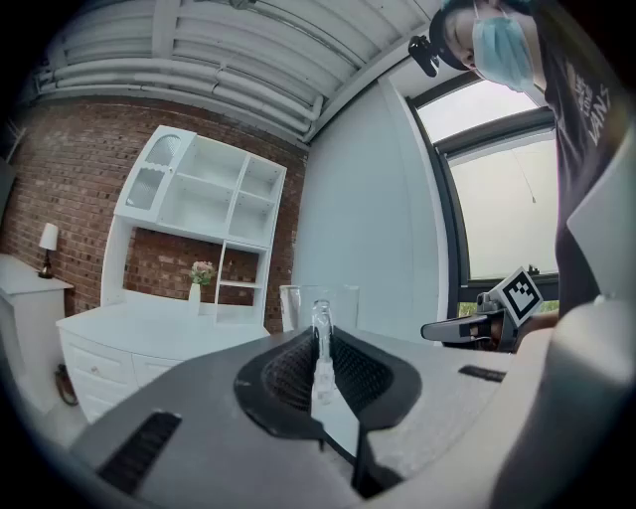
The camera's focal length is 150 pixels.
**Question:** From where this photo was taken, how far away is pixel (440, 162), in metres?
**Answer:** 0.668 metres

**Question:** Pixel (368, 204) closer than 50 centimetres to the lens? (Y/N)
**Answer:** N

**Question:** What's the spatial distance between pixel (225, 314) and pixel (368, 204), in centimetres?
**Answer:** 116.4 centimetres

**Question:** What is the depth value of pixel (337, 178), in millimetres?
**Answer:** 1066 millimetres

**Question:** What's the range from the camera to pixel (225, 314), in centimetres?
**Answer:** 90.2 centimetres

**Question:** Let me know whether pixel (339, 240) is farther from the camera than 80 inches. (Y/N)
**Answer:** N

